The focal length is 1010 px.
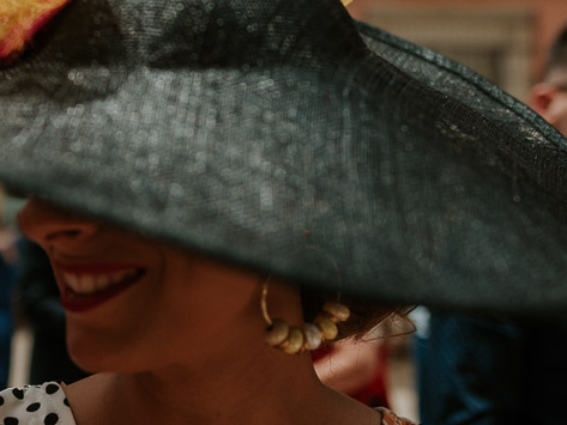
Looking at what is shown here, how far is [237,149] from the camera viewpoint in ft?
2.77

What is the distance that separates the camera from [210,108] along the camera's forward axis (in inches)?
34.6

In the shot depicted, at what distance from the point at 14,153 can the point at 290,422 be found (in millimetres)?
588

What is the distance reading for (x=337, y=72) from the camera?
979 mm

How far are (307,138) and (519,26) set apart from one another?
50.8ft

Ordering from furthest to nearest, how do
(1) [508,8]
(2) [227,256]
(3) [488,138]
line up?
(1) [508,8] > (3) [488,138] > (2) [227,256]

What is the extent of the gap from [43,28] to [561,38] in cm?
189

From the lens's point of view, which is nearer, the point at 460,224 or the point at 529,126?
the point at 460,224

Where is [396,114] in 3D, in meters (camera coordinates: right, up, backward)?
(0.11, 0.09, -0.97)

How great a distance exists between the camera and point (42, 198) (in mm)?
747

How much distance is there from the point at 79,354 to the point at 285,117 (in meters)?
0.34

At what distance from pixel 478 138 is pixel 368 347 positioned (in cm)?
178

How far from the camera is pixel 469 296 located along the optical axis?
79 cm

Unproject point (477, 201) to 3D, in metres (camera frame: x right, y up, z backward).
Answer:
(0.17, 0.01, -0.91)

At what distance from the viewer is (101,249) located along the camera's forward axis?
3.29 feet

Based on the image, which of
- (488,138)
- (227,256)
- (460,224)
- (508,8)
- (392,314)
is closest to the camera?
(227,256)

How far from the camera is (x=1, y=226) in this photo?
13.5 meters

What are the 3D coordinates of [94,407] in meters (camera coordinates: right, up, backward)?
(-0.23, -0.24, -1.24)

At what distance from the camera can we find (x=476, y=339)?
207cm

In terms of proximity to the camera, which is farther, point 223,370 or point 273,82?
point 223,370

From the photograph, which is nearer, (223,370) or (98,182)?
(98,182)

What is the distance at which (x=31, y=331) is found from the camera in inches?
112

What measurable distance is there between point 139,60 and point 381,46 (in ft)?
1.43
